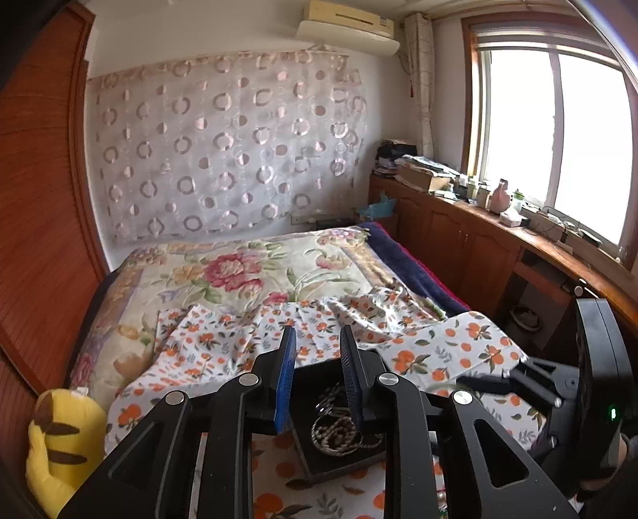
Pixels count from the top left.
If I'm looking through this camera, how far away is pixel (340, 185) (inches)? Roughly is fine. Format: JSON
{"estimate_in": 81}
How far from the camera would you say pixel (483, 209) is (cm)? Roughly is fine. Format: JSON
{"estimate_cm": 132}
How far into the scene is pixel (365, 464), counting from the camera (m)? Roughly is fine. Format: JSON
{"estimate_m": 0.18}
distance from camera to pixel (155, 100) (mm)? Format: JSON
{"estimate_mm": 1178}
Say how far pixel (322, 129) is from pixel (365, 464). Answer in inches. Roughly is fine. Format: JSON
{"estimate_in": 82}
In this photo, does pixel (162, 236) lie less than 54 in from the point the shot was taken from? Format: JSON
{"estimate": false}
